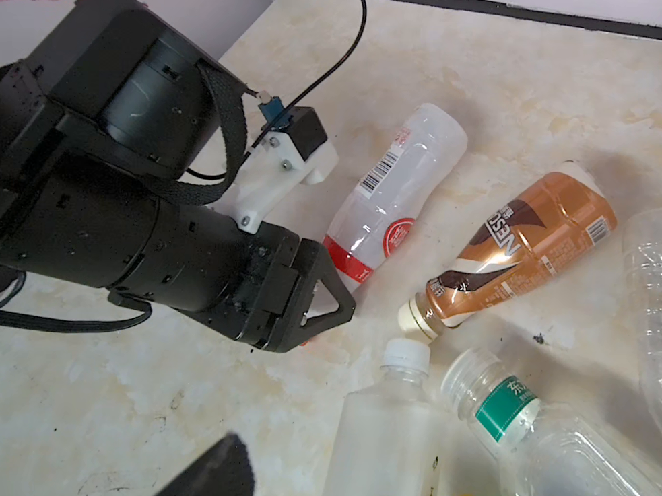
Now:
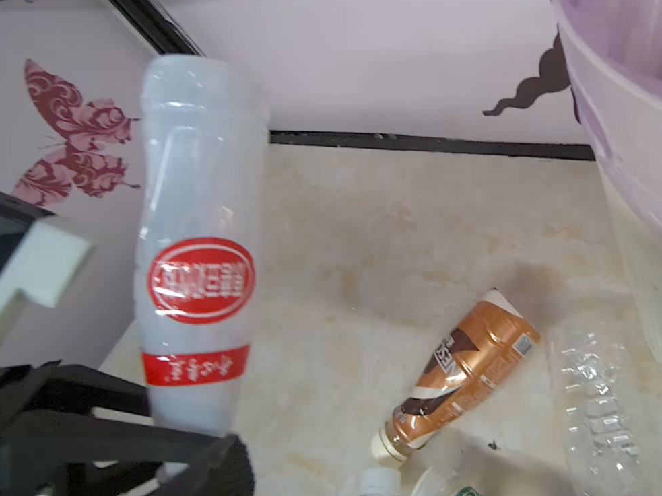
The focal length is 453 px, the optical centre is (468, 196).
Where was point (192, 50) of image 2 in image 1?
out of view
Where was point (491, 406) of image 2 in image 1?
[542, 296]
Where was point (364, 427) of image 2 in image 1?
[388, 297]
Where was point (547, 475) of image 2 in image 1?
[606, 380]
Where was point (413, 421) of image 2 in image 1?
[452, 295]
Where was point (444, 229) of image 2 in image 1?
[499, 100]
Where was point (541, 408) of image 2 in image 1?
[601, 307]
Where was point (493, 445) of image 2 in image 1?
[540, 339]
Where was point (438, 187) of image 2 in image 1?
[494, 53]
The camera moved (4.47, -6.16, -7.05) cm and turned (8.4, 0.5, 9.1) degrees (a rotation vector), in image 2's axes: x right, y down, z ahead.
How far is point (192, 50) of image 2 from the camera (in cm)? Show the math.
Same point in image 1: out of view, so can't triangulate
Estimated depth ≈ 68.9 cm
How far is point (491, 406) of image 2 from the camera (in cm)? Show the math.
Same point in image 1: (542, 296)
Lens distortion: small, but non-square pixels can throw off triangulation
Estimated depth ≈ 38.9 cm
